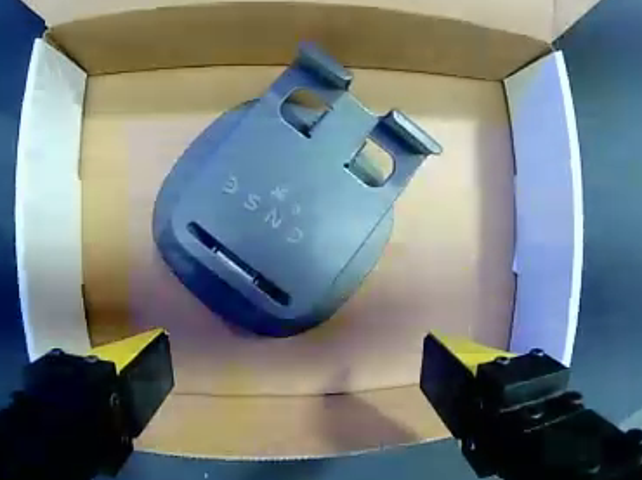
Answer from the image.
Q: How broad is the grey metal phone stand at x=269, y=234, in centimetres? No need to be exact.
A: For the grey metal phone stand at x=269, y=234, the width is 8 cm.
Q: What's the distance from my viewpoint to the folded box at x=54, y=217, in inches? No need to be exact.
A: Looking through the camera, the folded box at x=54, y=217 is about 5 in away.
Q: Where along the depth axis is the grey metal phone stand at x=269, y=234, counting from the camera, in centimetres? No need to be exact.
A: The grey metal phone stand at x=269, y=234 appears at a camera distance of 11 cm.
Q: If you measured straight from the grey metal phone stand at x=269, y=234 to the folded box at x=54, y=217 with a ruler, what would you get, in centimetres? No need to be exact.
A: The distance separating the grey metal phone stand at x=269, y=234 and the folded box at x=54, y=217 is roughly 8 cm.
